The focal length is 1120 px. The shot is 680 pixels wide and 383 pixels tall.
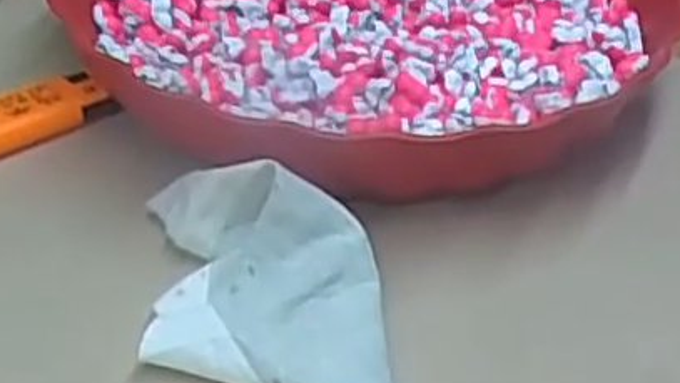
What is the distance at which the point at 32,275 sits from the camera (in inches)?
14.33

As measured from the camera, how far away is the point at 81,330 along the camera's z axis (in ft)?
1.148

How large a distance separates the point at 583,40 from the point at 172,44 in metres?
0.162

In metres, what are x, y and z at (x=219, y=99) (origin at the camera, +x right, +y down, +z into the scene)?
(-0.044, -0.034, 0.417)

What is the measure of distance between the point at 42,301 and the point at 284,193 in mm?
83

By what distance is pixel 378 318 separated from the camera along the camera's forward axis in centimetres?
34.2

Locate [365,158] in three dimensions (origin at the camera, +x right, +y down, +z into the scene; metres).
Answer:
(0.008, -0.011, 0.356)

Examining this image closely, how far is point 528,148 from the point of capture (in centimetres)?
36.5

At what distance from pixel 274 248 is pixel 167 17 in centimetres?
14.5

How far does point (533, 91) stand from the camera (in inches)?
15.96

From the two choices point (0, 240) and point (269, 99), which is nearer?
point (0, 240)

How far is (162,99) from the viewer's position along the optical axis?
0.364m

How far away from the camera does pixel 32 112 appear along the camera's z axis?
16.49 inches

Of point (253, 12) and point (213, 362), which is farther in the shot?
point (253, 12)

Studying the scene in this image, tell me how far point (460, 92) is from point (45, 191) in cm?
14.9

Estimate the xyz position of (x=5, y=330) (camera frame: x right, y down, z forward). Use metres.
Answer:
(-0.100, 0.042, 0.349)

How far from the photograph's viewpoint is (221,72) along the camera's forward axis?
447mm

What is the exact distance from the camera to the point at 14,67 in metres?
0.520

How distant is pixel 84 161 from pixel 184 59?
6.0 cm

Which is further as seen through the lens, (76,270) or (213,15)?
(213,15)

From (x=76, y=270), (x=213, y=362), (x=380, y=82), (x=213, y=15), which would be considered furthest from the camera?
(x=213, y=15)

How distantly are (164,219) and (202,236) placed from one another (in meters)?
0.020

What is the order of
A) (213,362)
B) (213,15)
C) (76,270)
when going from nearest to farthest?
(213,362), (76,270), (213,15)
